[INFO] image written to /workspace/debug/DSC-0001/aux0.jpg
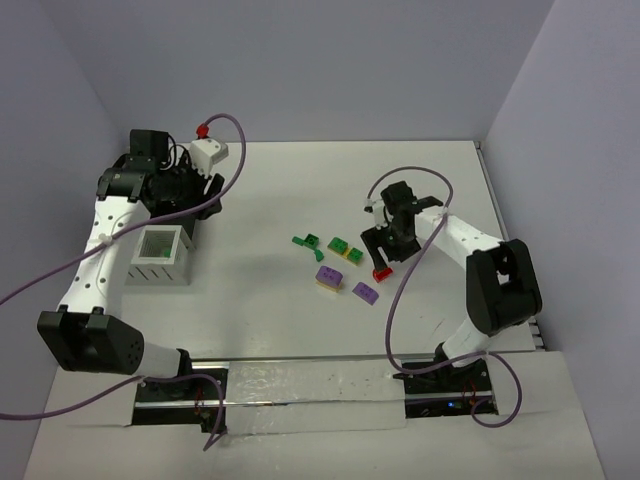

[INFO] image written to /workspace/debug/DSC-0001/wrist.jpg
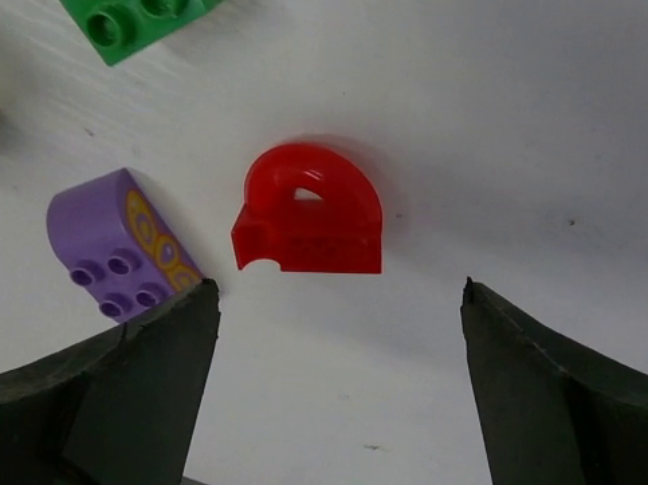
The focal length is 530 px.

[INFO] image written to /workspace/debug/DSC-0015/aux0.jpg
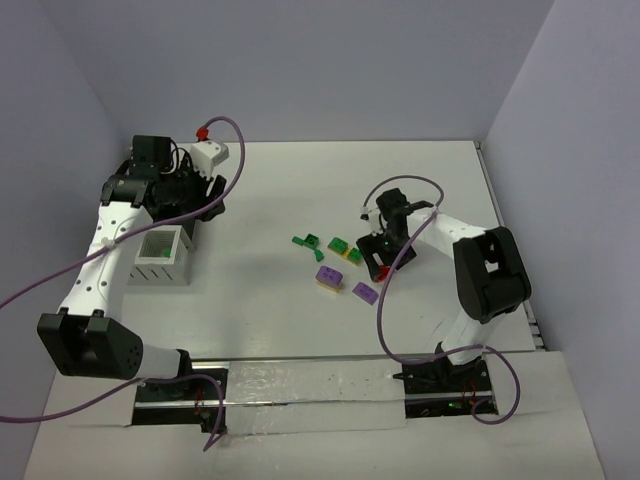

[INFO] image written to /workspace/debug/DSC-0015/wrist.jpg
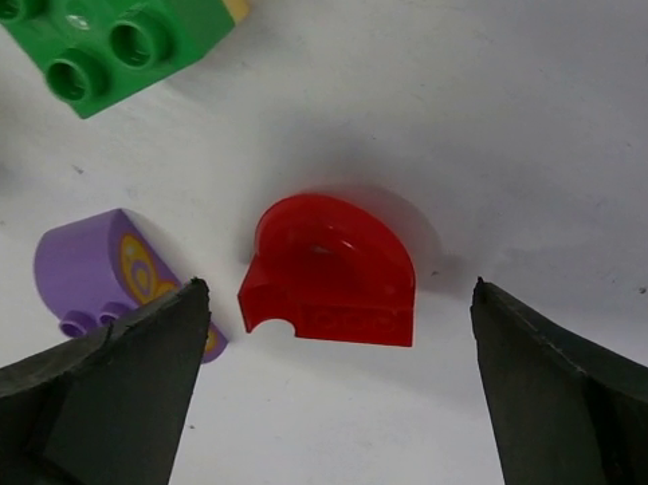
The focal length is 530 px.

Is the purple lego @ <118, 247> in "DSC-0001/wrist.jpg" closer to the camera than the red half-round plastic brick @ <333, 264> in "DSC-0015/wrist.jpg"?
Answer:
Nope
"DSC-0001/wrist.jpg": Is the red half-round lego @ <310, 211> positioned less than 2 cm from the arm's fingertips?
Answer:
Nope
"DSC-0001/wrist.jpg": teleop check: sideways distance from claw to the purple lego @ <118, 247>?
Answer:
7.5 cm left
